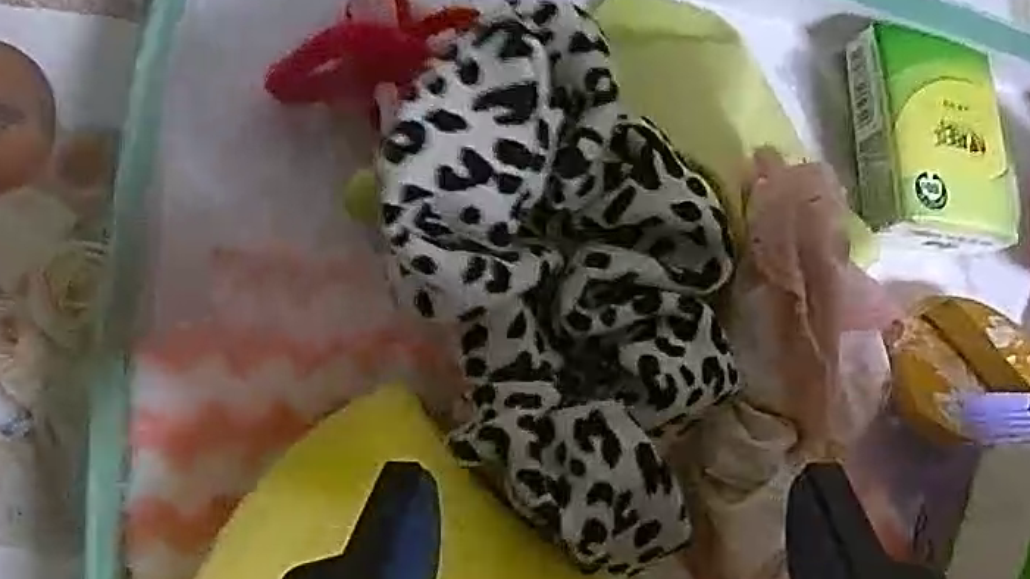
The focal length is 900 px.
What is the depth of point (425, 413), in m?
0.145
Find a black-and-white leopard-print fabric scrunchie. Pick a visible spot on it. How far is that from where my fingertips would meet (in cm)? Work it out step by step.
Where the fingertips would meet: pixel (603, 490), depth ≈ 13.1 cm
Black-and-white leopard-print fabric scrunchie: pixel (548, 224), depth ≈ 14.8 cm
Ahead = object depth − fingertip depth = 14.8 − 13.1 = 1.7 cm
Right of the fingertips ≈ -0.9 cm
Down from the fingertips ≈ -4.0 cm
Total distance = √(ahead² + right² + down²) = √(1.7² + (-0.9)² + (-4.0)²) = 4.4 cm
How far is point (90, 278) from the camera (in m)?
0.174
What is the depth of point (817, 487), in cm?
10.9
